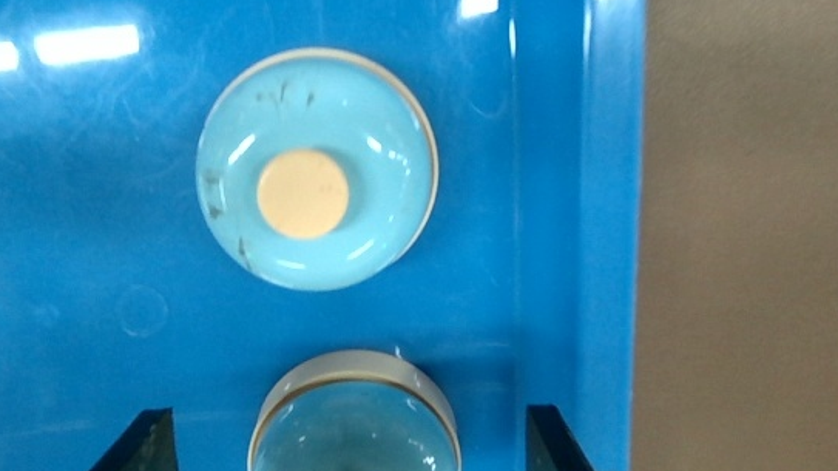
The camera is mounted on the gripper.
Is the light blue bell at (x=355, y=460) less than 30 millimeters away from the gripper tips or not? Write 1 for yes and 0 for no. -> 1
